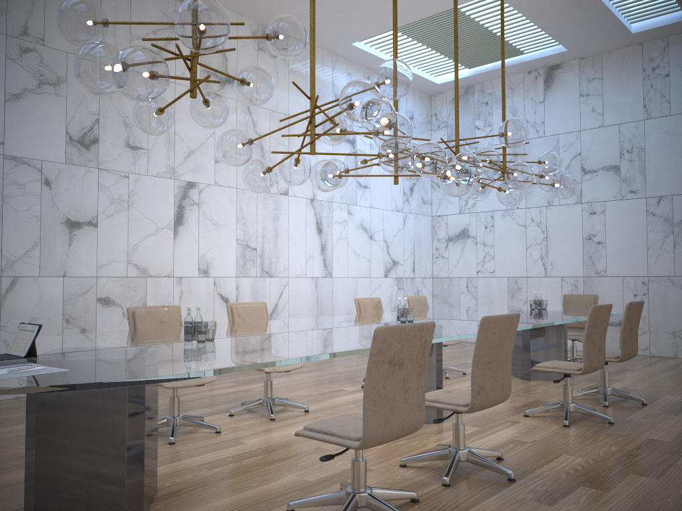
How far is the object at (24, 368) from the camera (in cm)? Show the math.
Endpoints: (2, 371), (41, 365)
True span ≈ 16.1 cm
Apparent span = sqrt((41 - 2)^2 + (371 - 365)^2) = 39 px
Focal length ≈ 590 px
Distance from the camera = focal length * true span / apparent span = 590 * 16.1 / 39 = 243.6 cm
